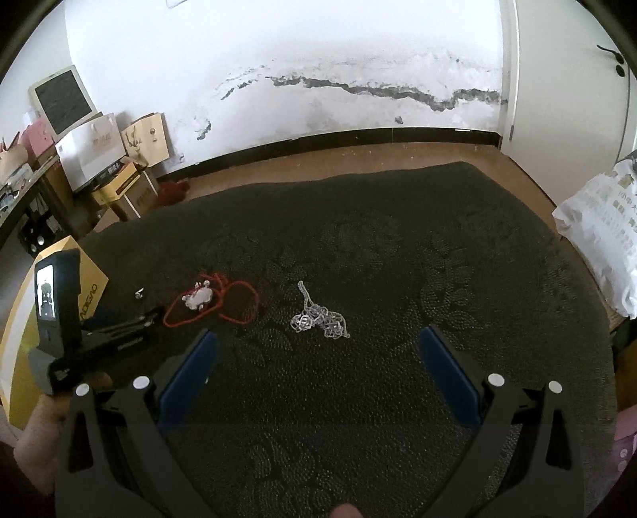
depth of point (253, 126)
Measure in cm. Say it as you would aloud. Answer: One hundred twenty-nine centimetres.
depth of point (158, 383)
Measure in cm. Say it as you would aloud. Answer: Six centimetres.
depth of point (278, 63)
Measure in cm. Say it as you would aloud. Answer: One hundred centimetres.
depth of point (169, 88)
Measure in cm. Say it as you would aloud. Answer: One hundred centimetres.
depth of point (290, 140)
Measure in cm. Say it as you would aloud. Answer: One hundred thirty-six centimetres.
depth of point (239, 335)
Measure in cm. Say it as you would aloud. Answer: Twenty-one centimetres.
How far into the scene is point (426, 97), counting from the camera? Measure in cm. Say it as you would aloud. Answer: One hundred twelve centimetres.
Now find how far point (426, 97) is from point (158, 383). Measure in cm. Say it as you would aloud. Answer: One hundred sixty-two centimetres.
